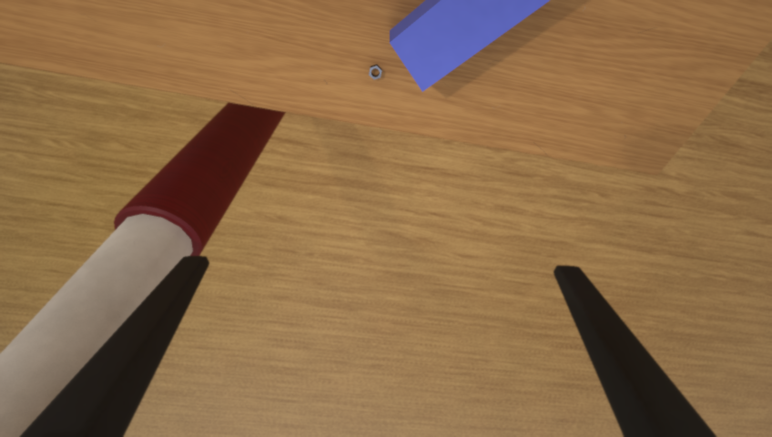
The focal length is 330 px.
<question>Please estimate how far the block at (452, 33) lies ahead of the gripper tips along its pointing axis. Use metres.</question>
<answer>Around 0.178 m to go.</answer>
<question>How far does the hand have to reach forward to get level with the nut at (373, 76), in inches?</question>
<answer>Roughly 8.4 in ahead of the tips.</answer>
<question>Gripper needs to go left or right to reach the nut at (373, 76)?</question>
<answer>Confirmed: left.</answer>
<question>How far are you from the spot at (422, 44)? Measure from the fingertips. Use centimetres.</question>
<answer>It measures 18.0 cm.</answer>
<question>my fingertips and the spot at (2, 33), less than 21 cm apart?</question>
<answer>No</answer>
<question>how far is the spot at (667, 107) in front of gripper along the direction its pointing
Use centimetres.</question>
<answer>21.7 cm from the fingertips.</answer>
